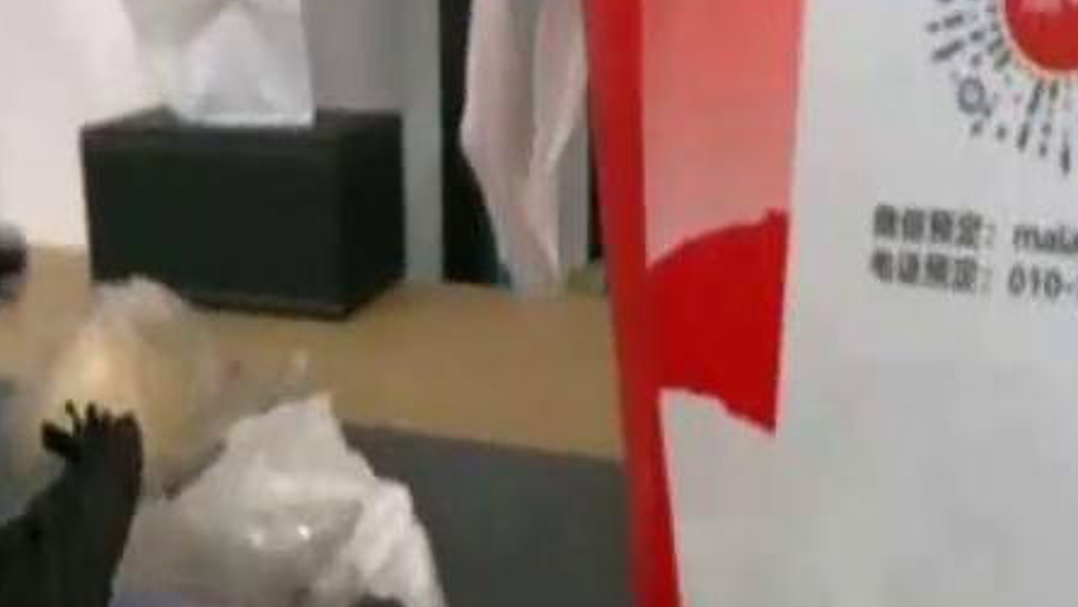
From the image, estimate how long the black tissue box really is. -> 22.7 centimeters
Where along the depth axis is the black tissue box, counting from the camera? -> 81.6 centimeters
